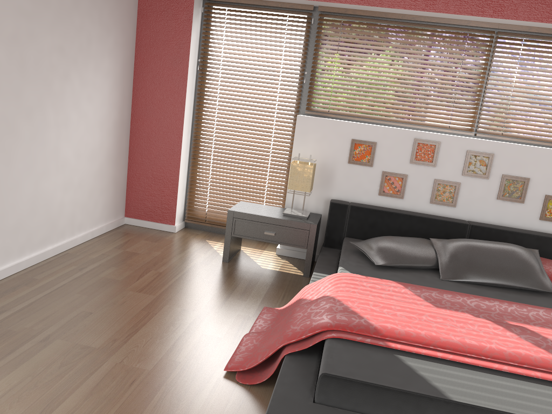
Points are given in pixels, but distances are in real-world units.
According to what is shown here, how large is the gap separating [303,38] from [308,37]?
0.18ft

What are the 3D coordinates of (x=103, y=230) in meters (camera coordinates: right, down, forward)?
(-1.47, 0.20, 4.09)

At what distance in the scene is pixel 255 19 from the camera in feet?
13.6

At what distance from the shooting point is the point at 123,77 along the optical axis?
403 centimetres

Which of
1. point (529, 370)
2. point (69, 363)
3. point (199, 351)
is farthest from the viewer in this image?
point (199, 351)

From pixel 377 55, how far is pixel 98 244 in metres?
2.75

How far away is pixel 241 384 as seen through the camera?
2193mm

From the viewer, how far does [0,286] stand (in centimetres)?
286

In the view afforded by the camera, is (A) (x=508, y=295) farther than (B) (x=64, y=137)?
No

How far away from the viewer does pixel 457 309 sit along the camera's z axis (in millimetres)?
2525

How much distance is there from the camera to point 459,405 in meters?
1.72

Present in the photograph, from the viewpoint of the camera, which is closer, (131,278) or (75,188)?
(131,278)

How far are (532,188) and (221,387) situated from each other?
2861 millimetres

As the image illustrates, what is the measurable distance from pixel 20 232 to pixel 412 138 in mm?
2897

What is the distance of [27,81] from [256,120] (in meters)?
1.94

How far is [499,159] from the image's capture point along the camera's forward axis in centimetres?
368

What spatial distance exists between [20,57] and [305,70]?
221 cm

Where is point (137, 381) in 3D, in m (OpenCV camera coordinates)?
(-0.61, 0.77, 2.11)

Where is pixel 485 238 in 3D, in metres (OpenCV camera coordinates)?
(1.60, 0.24, 3.63)

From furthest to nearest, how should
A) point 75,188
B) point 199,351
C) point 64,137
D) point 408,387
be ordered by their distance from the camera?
point 75,188
point 64,137
point 199,351
point 408,387

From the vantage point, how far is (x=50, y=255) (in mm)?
3406

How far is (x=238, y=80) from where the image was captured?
14.0 feet

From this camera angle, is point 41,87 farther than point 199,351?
Yes
